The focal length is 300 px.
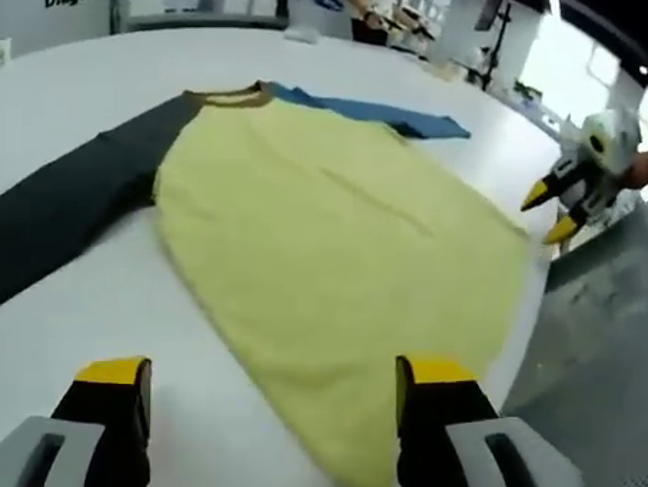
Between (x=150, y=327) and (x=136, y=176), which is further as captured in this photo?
(x=136, y=176)

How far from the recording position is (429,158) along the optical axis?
0.408 metres

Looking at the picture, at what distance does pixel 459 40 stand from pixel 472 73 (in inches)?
135.88

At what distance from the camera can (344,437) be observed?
5.28 inches

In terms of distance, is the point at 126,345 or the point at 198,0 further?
the point at 198,0

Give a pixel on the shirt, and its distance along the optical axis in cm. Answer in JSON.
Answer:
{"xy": [345, 239], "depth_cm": 23.3}

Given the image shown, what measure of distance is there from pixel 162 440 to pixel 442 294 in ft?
0.693

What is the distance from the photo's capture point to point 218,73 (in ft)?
1.474

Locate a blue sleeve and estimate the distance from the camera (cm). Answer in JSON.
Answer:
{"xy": [388, 111], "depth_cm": 51.1}

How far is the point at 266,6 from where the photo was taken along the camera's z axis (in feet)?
6.231

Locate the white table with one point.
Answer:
(30, 80)

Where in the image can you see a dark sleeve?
(16, 239)

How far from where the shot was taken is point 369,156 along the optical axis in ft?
1.141

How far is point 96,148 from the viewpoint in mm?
223

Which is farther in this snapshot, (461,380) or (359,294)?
(359,294)

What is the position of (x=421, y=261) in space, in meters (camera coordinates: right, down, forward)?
(0.081, 0.015, 0.244)

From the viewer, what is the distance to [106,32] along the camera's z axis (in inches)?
58.32

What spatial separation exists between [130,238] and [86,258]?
0.035m

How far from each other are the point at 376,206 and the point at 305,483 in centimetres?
22.8

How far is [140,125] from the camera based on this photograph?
0.266 m

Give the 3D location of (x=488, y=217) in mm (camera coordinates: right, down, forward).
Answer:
(208, -29, 341)
